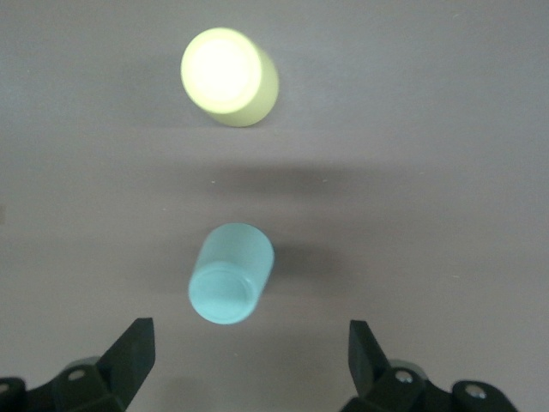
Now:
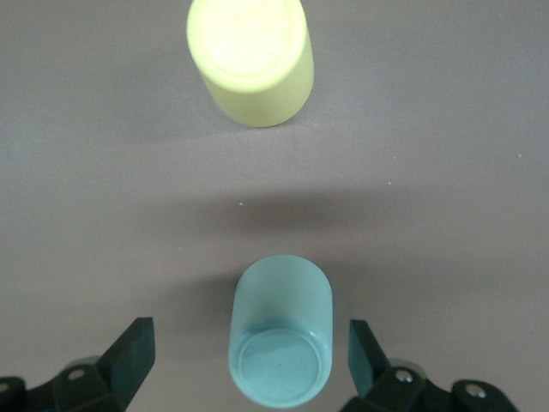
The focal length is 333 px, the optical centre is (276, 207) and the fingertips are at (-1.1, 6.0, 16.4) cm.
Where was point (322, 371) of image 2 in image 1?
[249, 303]
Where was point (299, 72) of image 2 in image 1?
[260, 98]
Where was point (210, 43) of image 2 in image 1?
[196, 79]
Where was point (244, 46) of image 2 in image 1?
[219, 83]
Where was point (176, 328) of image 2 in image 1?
[154, 268]
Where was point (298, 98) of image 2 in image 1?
[261, 111]
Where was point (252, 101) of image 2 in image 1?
[224, 116]
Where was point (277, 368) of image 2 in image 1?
[220, 298]
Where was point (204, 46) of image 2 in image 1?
[191, 80]
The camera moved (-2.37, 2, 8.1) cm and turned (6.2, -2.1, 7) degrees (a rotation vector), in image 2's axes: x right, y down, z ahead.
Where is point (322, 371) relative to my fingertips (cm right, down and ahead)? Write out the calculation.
In image 1: (249, 303)
Lens distortion: small
Without the rotation = (249, 303) rotated by (-6.2, 2.1, -7) degrees = (275, 345)
Shift in x = 275 − 322 = -47 px
Pixels from centre = 275 − 276 = -1 px
Depth = (focal length × move right − pixels from centre × move ahead) ÷ shift = (333 × (-2.37) − (-1) × 8.1) ÷ (-47) = (-789.21 − (-8.1)) ÷ (-47) = -781.11 ÷ (-47) = 16.6 cm
Right of the camera = (x − centre x) × depth ÷ focal length = (322 − 276) × 16.6 ÷ 333 = 2.3 cm
Down from the camera = (y − centre y) × depth ÷ focal length = (371 − 207) × 16.6 ÷ 333 = 8.2 cm
From the fingertips = (right, down, depth) − fingertips = (2.3, 8.2, 16.6) − (-1.1, 6.0, 16.4) = (3.4, 2.2, 0.2) cm
If I closed now, would that point be between the fingertips? no
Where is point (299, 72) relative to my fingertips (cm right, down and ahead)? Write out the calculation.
In image 1: (260, 98)
Lens distortion: small
Without the rotation = (260, 98) rotated by (-6.2, 2.1, -7) degrees = (262, 139)
Shift in y = 139 − 72 = 67 px
Pixels from centre = 139 − 207 = -68 px
Depth = (focal length × move down − pixels from centre × move ahead) ÷ shift = (333 × 2 − (-68) × 8.1) ÷ 67 = (666 − (-550.8)) ÷ 67 = 1216.8 ÷ 67 = 18.2 cm
Right of the camera = (x − centre x) × depth ÷ focal length = (299 − 276) × 18.2 ÷ 333 = 1.3 cm
Down from the camera = (y − centre y) × depth ÷ focal length = (72 − 207) × 18.2 ÷ 333 = -7.4 cm
From the fingertips = (right, down, depth) − fingertips = (1.3, -7.4, 18.2) − (-1.1, 6.0, 16.4) = (2.4, -13.4, 1.8) cm
If I closed now, would that point be between the fingertips? no
